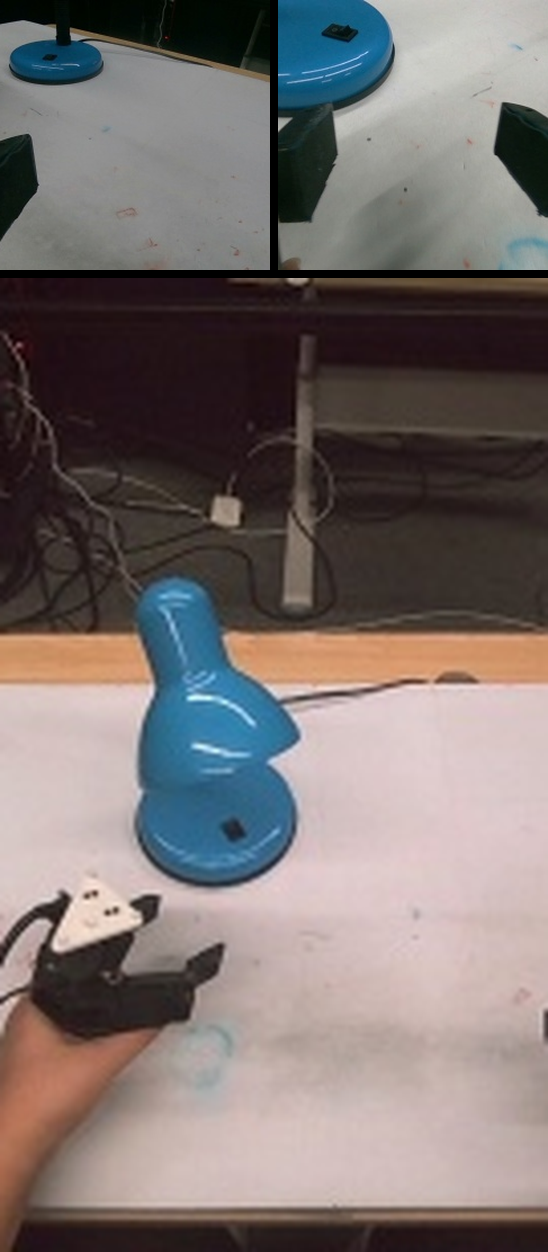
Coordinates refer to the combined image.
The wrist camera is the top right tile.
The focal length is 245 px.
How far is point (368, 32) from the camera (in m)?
0.18
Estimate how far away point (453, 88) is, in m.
0.19
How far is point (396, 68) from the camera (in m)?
0.20
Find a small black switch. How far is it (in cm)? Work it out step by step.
Pixel: (339, 33)
Edges: (323, 30), (355, 34)
Size in the image = √((355 − 323)² + (34 − 30)²) = 32 px
Physical size ≈ 2.3 cm
Distance = focal length × physical size ÷ size in the image = 245 × 2.3 ÷ 32 = 17.6 cm
